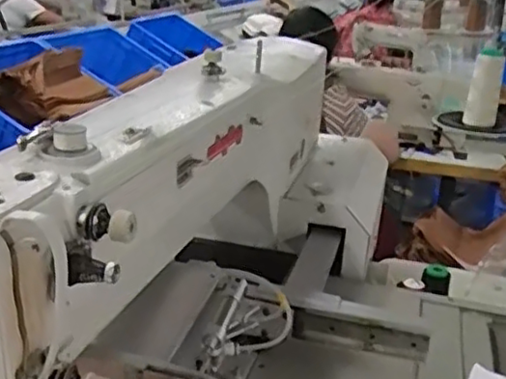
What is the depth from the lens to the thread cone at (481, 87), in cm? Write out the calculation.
Edge pixels: (492, 46), (477, 127)
Physical size across the view: about 11.9 cm
Size in pixels = sqrt((492 - 477)^2 + (127 - 46)^2) = 82 px
Focal length: about 660 px
Depth = focal length * physical size / size in pixels = 660 * 11.9 / 82 = 95.8 cm
